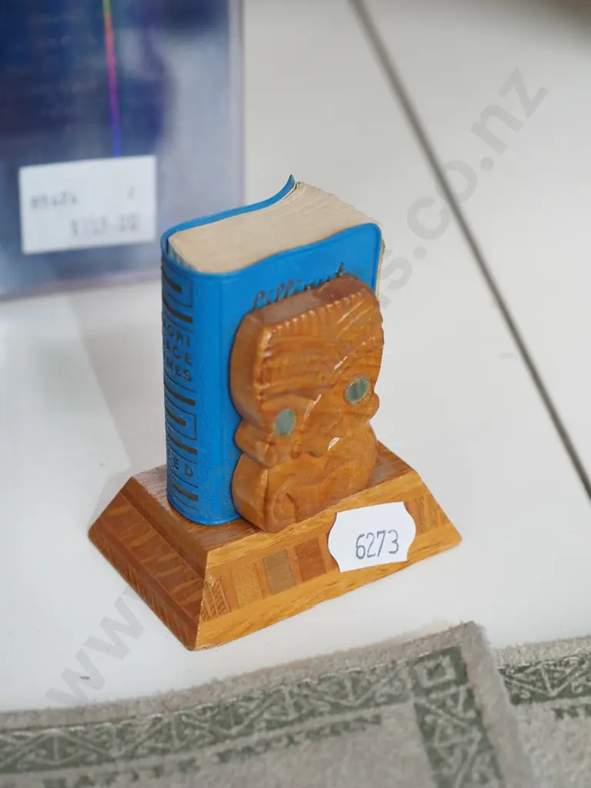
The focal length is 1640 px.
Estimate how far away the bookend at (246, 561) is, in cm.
31.6
